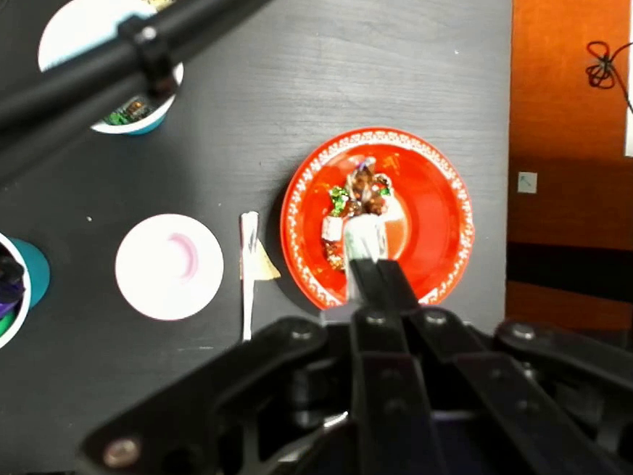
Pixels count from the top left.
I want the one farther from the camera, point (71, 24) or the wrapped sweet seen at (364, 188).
the wrapped sweet seen at (364, 188)
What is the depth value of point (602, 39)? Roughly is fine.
57 inches
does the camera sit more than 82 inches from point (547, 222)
nope
